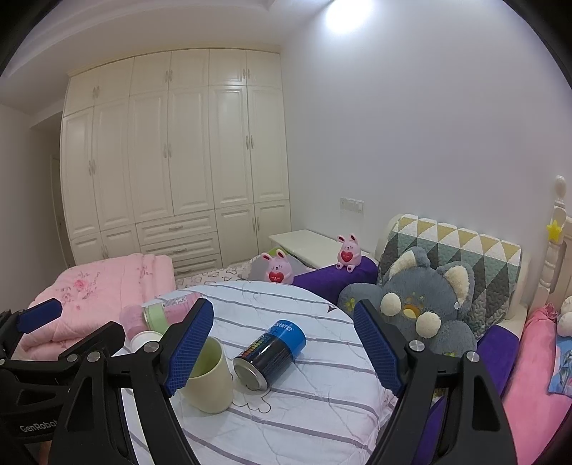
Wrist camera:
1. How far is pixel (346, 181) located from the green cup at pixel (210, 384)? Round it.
149 centimeters.
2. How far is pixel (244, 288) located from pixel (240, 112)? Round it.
191 centimeters.
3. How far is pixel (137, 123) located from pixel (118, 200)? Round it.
72 centimeters.
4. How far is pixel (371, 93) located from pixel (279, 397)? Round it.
148 centimeters.
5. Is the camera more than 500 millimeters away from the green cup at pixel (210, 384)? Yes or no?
No.
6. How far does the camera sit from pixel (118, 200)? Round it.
157 centimeters.
